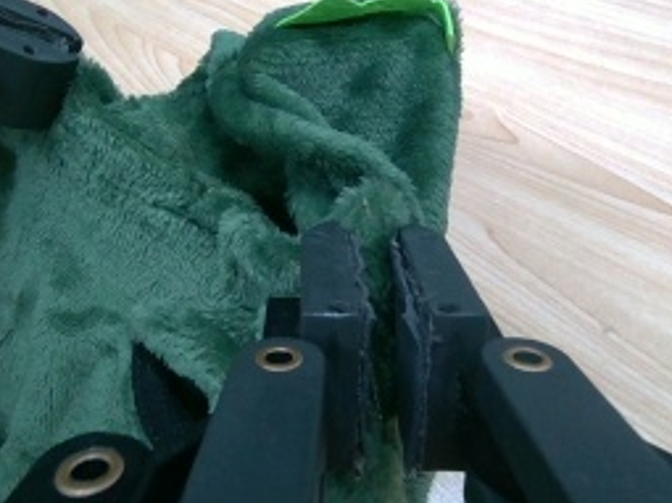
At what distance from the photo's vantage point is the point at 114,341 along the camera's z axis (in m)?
0.12

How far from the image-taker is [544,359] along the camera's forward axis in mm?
70

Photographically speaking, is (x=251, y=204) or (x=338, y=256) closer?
(x=338, y=256)

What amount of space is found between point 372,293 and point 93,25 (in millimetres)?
337

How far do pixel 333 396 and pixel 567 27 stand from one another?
291mm

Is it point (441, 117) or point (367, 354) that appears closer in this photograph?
point (367, 354)

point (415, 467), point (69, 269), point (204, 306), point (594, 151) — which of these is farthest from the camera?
point (594, 151)

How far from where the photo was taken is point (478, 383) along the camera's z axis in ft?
0.23

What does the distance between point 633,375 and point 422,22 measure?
0.462 feet

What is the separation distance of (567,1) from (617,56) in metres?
0.05

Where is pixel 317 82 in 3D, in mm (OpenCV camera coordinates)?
(-4, -36, 122)

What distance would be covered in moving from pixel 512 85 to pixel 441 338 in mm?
235

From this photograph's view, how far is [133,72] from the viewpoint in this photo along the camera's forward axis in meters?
0.32

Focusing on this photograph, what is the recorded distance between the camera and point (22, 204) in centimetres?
14.3

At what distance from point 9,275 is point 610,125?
0.24m

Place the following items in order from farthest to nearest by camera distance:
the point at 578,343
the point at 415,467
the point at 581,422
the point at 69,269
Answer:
the point at 578,343
the point at 69,269
the point at 415,467
the point at 581,422

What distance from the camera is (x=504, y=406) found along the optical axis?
6.4 centimetres

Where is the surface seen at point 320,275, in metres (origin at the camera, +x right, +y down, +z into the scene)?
(-0.002, 0.003, 0.085)

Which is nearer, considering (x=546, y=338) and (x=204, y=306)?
(x=204, y=306)

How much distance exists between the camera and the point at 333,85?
0.398 feet

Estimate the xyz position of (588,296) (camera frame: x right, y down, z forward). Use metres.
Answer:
(0.092, 0.016, 0.211)

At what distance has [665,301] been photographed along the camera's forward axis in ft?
0.68

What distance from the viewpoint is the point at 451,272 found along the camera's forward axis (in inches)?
3.39
